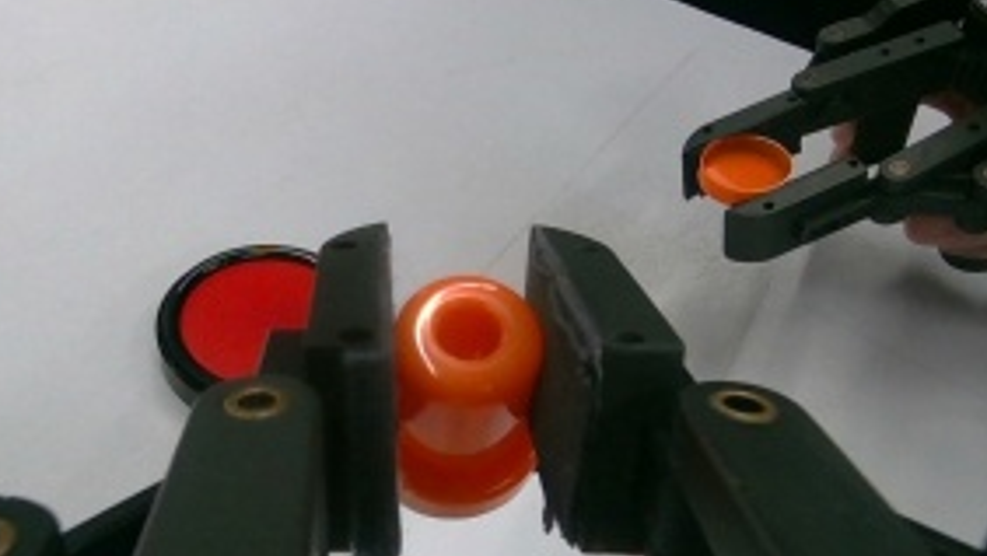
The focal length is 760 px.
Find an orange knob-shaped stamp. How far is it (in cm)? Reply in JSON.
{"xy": [467, 403], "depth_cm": 9.4}
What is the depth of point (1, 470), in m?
0.199
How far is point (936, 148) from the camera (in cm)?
21.4
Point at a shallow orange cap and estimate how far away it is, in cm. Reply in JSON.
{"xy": [743, 166], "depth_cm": 24.3}
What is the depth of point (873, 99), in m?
0.245
